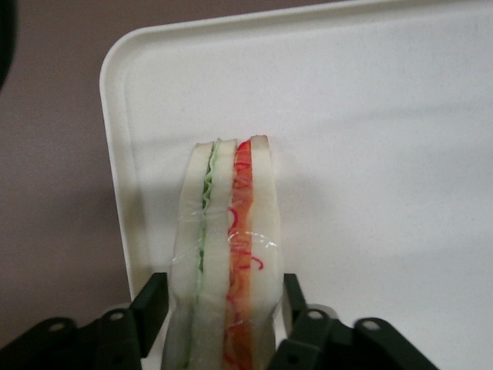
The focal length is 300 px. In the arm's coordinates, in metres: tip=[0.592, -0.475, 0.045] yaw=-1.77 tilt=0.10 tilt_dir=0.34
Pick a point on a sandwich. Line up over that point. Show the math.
Sandwich: at (223, 254)
Going straight down, the gripper lands at: (226, 284)
Offset right in the picture ~ 0.002 m
Offset up in the picture ~ 0.022 m
Picture right, in the arm's axes = (cos(yaw), sin(yaw)) = (cos(-1.77), sin(-1.77)) = (-0.198, -0.980)
Picture up, in the arm's axes = (-sin(yaw), cos(yaw)) = (0.980, -0.198)
Move = offset right * picture right + offset up * picture up = 0.002 * (-0.198, -0.980) + 0.022 * (0.980, -0.198) = (0.021, -0.006) m
Target = tip + move = (0.592, -0.475) + (0.021, -0.006) = (0.613, -0.481) m
Length of the move = sqrt(0.021**2 + (-0.006)**2) = 0.022 m
Lined up before the move (within 0.02 m)? 0.022 >= 0.02, so no
